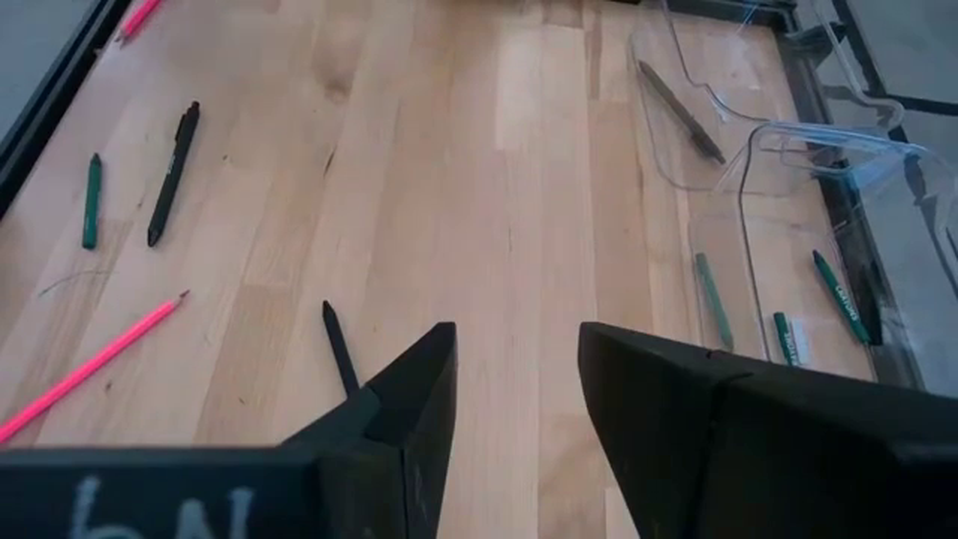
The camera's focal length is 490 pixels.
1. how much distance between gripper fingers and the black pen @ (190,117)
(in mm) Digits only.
445
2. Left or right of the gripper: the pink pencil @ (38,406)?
left
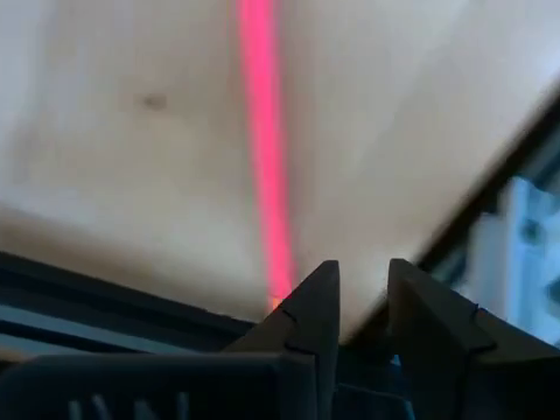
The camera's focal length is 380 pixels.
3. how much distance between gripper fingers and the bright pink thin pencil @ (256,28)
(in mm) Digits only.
76
